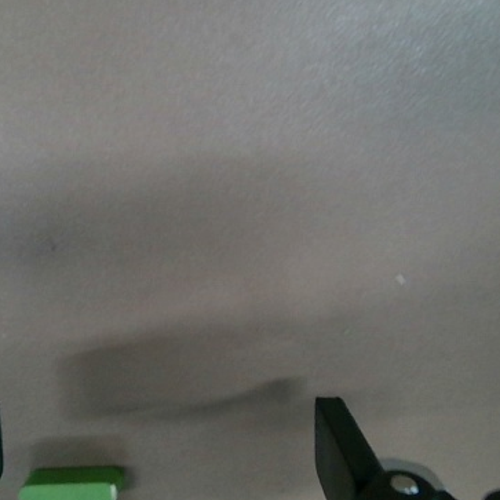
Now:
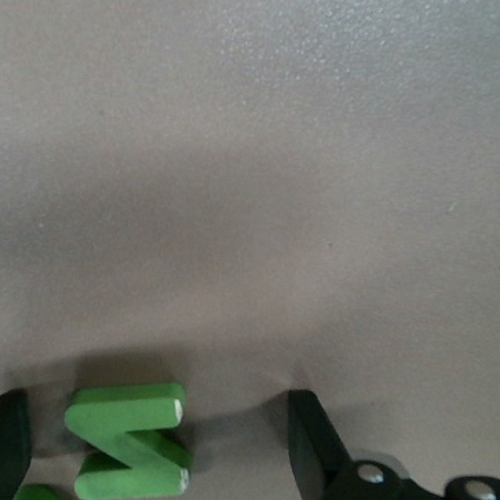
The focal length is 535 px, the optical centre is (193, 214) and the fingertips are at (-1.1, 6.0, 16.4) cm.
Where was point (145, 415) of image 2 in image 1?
[86, 496]
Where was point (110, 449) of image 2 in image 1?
out of view
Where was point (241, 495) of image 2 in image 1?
out of view
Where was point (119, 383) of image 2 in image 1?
[67, 466]
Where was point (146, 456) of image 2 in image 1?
out of view
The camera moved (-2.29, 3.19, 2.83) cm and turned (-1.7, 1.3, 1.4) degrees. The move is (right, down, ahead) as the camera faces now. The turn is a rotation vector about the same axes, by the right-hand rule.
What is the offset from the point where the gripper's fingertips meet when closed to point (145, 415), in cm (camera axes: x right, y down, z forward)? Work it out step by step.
Same point in image 1: (86, 496)
Lens distortion: small
Corrected for the turn = (86, 496) rotated by (1.7, -1.3, -1.4) degrees = (82, 480)
Parallax in y = 480 - 415 = 65 px
Pixels from centre = 480 - 214 = 266 px
Depth = (focal length * move down - pixels from centre * move ahead) / parallax = (535 * 3.19 - 266 * 2.83) / 65 = (1706.65 - 752.78) / 65 = 953.87 / 65 = 14.7 cm
Right of the camera = (x - centre x) * depth / focal length = (145 - 193) * 14.7 / 535 = -1.3 cm
Down from the camera = (y - centre y) * depth / focal length = (415 - 214) * 14.7 / 535 = 5.5 cm
From the fingertips = (right, down, depth) - fingertips = (-1.3, 5.5, 14.7) - (-1.1, 6.0, 16.4) = (-0.2, -0.5, -1.7) cm
Between the fingers? yes
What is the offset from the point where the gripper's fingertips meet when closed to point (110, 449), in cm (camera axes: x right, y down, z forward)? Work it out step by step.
Same point in image 1: out of view, so can't triangulate
Estimated depth ~ 14.4 cm
Right of the camera = (x - centre x) * depth / focal length = (110 - 193) * 14.4 / 535 = -2.2 cm
Down from the camera = (y - centre y) * depth / focal length = (449 - 214) * 14.4 / 535 = 6.3 cm
From the fingertips = (right, down, depth) - fingertips = (-2.2, 6.3, 14.4) - (-1.1, 6.0, 16.4) = (-1.1, 0.3, -2.0) cm
Between the fingers? yes
